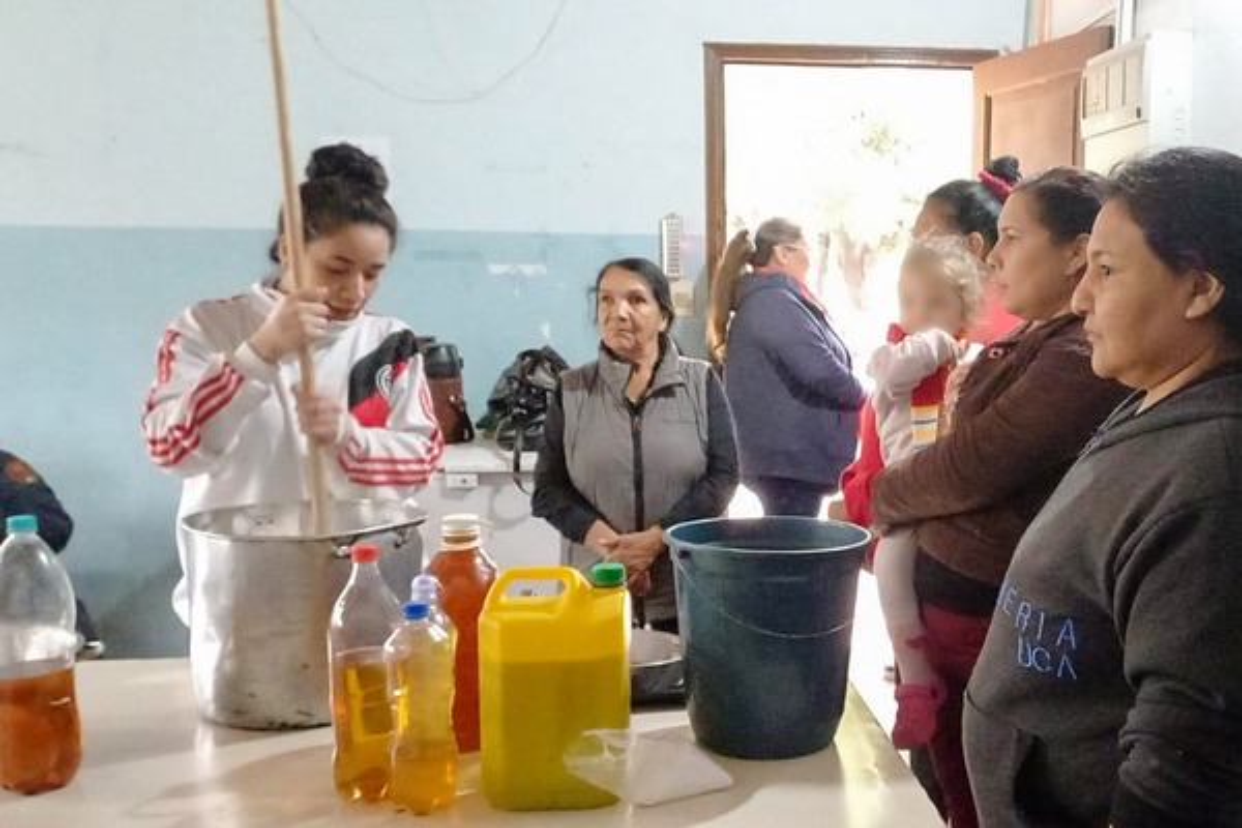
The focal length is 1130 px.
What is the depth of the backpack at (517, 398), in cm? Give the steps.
Endpoints: (546, 344), (503, 448)
Physical size ≈ 32.1 cm
Size in pixels = √((546 - 503)² + (448 - 344)²) = 113 px
Depth = focal length × physical size / size in pixels = 1130 × 32.1 / 113 = 321.0 cm
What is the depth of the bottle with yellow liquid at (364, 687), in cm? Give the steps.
Endpoints: (370, 542), (351, 800)
Physical size ≈ 25.8 cm
Size in pixels = √((370 - 351)² + (800 - 542)²) = 259 px
Depth = focal length × physical size / size in pixels = 1130 × 25.8 / 259 = 112.6 cm
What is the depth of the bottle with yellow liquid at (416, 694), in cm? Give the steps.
Endpoints: (419, 601), (423, 814)
Physical size ≈ 20.5 cm
Size in pixels = √((423 - 419)² + (814 - 601)²) = 213 px
Depth = focal length × physical size / size in pixels = 1130 × 20.5 / 213 = 108.8 cm
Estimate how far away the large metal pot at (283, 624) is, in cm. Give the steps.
Endpoints: (184, 563), (423, 563)
Physical size ≈ 25.4 cm
Size in pixels = 423 - 184 = 239 px
Depth = focal length × physical size / size in pixels = 1130 × 25.4 / 239 = 120.1 cm
